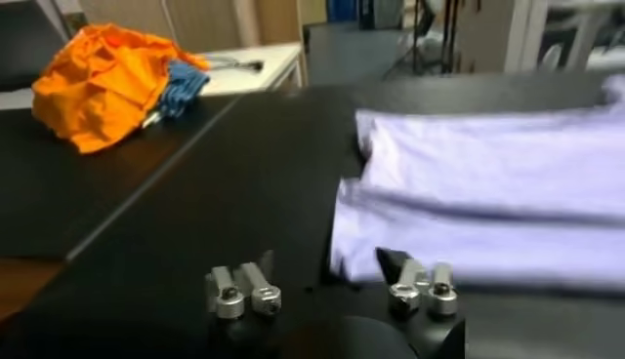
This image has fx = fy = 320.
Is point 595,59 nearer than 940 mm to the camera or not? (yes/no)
no
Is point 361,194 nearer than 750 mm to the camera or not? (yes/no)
yes
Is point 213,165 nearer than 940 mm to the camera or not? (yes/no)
yes
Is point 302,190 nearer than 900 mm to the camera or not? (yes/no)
yes
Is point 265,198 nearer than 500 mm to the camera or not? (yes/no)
yes
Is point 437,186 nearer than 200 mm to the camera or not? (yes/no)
no
